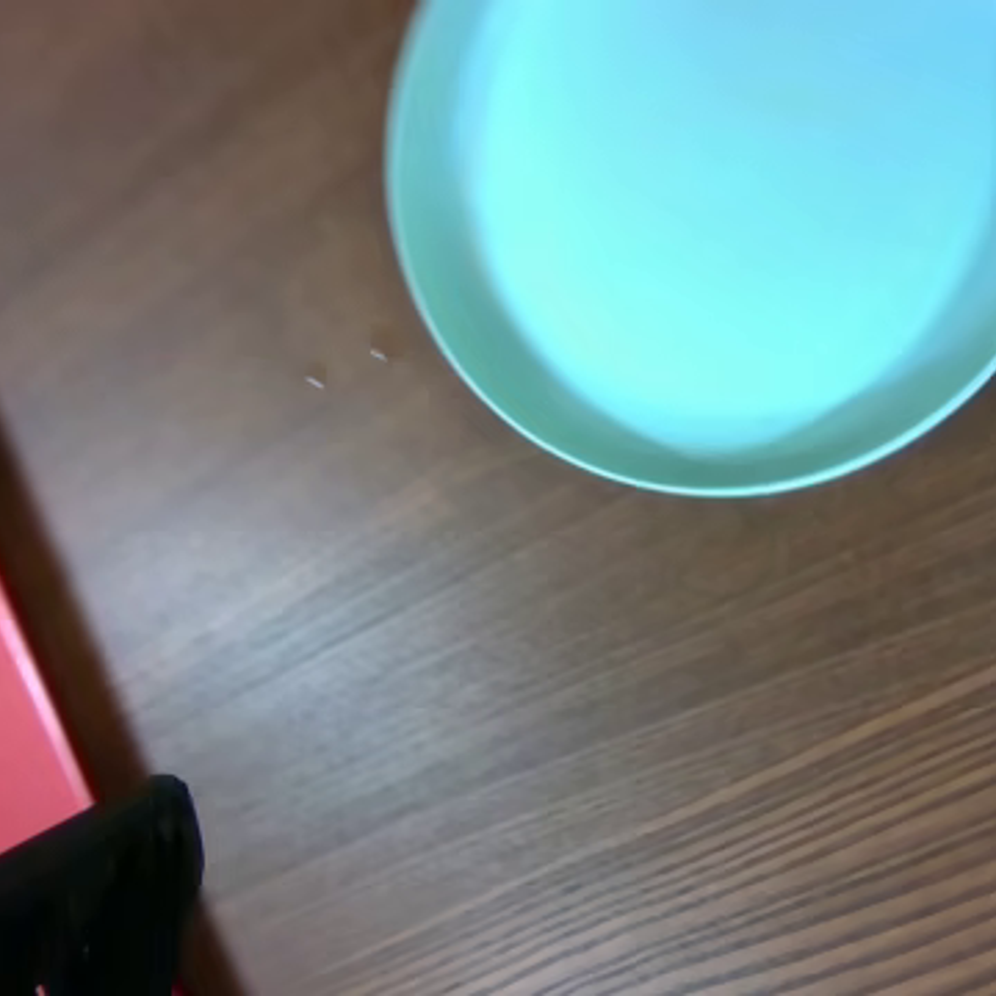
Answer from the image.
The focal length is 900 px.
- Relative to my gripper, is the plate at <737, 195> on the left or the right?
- With respect to the fingers, the plate at <737, 195> is located on the right.
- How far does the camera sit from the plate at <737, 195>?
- From the lens, the plate at <737, 195> is about 0.256 m away.
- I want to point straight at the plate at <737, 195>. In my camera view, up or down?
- The gripper, to aim squarely at the plate at <737, 195>, must move in the image up.
